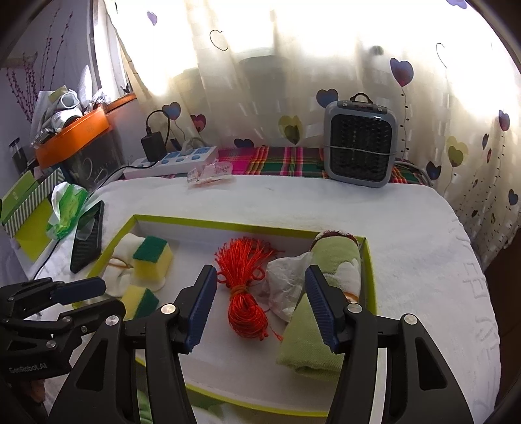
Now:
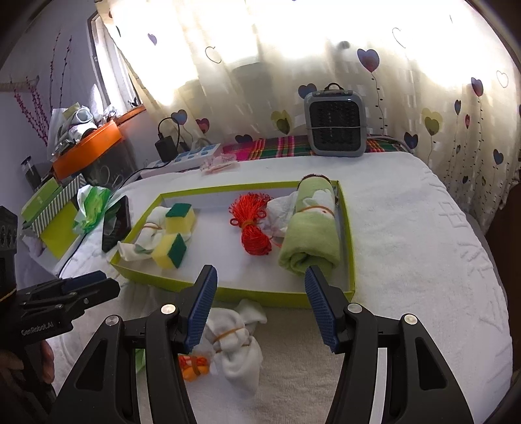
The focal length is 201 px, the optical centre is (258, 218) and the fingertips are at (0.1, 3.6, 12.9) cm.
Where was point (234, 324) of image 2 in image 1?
out of view
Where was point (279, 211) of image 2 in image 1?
[284, 282]
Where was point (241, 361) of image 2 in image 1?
out of view
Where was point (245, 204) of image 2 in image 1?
[238, 257]
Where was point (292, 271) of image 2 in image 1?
[291, 370]
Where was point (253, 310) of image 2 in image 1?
[237, 418]
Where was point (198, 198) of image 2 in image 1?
[178, 230]
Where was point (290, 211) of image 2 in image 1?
[299, 283]
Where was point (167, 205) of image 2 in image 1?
[141, 232]
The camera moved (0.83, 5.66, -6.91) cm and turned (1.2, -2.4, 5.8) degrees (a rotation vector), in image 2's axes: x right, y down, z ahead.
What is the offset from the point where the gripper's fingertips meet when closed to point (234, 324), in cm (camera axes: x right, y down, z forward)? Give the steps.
Same point in image 1: out of view, so can't triangulate
Depth by eye ≈ 13.3 cm
Right of the camera ≈ -1.8 cm
Down from the camera ≈ 7.8 cm
Offset = (right, down, depth) - fingertips = (-1.8, 7.8, 13.3) - (0.1, 3.6, 12.9) = (-1.9, 4.2, 0.4) cm
Between the fingers? no
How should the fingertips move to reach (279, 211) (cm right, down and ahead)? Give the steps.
Same point in image 1: (284, 282)
Lens distortion: small
Corrected for the turn = (284, 282) rotated by (-1.2, 2.4, -5.8) degrees = (299, 284)
Shift in y = 284 - 211 = 73 px
Pixels from centre = 284 - 218 = 66 px
Depth = (focal length × move down - pixels from centre × move ahead) / shift = (201 × 5.66 - 66 × (-6.91)) / 73 = (1137.66 - (-456.06)) / 73 = 1593.72 / 73 = 21.8 cm
Right of the camera = (x - centre x) × depth / focal length = (279 - 258) × 21.8 / 201 = 2.3 cm
Down from the camera = (y - centre y) × depth / focal length = (211 - 218) × 21.8 / 201 = -0.8 cm
Offset = (right, down, depth) - fingertips = (2.3, -0.8, 21.8) - (0.1, 3.6, 12.9) = (2.2, -4.4, 8.9) cm
Between the fingers? no
